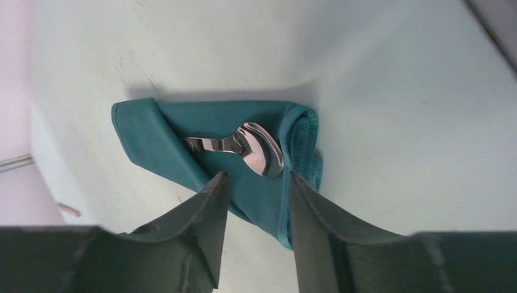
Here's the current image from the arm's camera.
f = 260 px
The side offset from the fingertips to the teal case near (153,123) works out to 11 cm left.
The separation between the fingertips and the metal spoon measures 5 cm.
